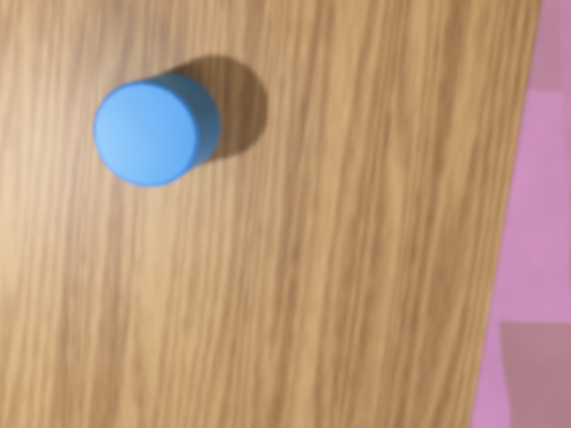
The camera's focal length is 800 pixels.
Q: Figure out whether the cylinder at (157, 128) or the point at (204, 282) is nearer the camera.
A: the cylinder at (157, 128)
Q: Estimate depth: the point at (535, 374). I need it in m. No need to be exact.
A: 0.34 meters
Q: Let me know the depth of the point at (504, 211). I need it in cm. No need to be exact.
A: 32 centimeters
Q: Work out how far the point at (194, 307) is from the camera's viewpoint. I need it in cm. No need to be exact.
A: 36 centimeters
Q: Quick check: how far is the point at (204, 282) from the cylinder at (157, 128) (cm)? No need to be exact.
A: 8 centimeters
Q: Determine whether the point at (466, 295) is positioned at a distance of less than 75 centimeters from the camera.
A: yes
